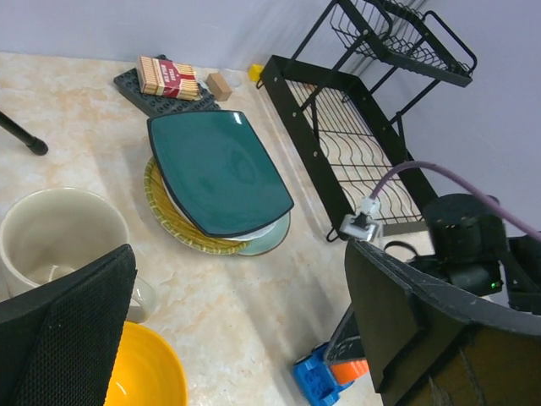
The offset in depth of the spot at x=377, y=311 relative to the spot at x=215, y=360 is -30cm.
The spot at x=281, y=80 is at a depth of 72cm.
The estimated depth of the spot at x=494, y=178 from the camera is 82cm.
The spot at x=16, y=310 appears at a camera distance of 8cm.
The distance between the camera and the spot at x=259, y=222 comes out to 48cm.
